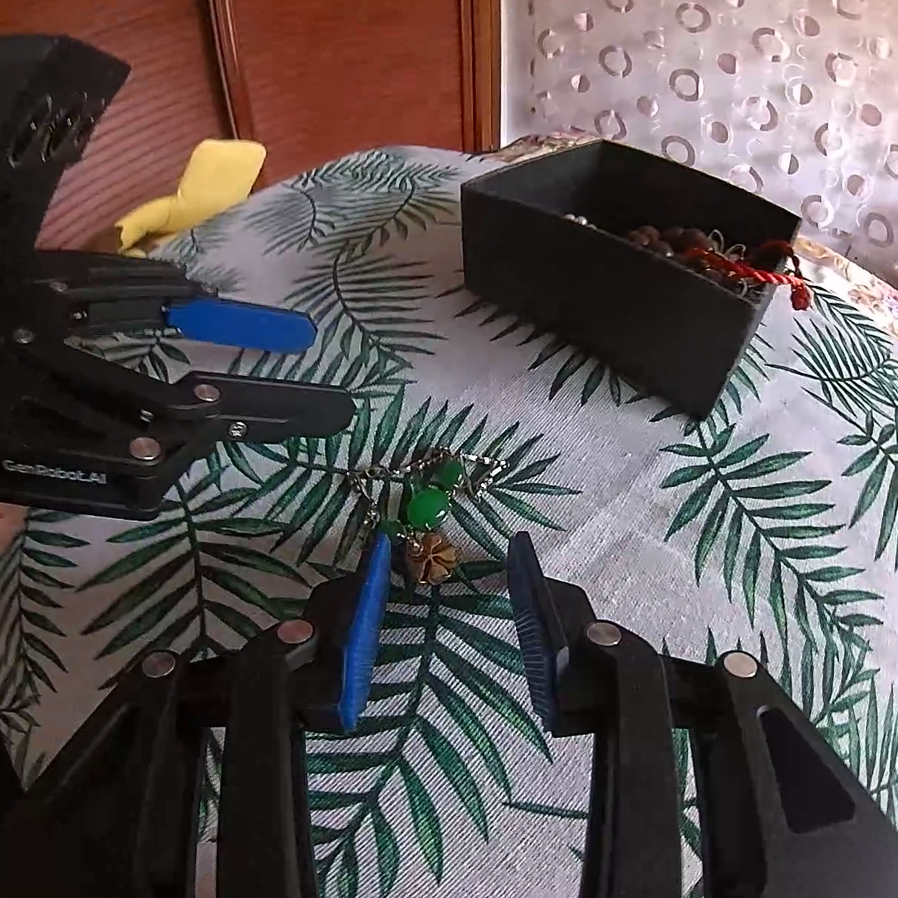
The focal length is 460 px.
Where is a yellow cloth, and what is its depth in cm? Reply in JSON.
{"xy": [221, 173], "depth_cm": 49.1}
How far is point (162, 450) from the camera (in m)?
0.085
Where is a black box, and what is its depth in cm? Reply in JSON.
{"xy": [664, 325], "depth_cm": 14.4}
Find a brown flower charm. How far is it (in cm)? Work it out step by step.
Location: (428, 556)
Edge pixels: (431, 532), (431, 584)
Size in pixels = 584 - 532 = 52 px
Real size ≈ 1.6 cm
Depth = focal length * real size / size in pixels = 460 * 1.6 / 52 = 14.2 cm
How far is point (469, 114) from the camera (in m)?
1.108
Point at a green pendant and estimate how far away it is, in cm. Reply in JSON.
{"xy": [428, 506], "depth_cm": 14.0}
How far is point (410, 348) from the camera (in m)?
0.192
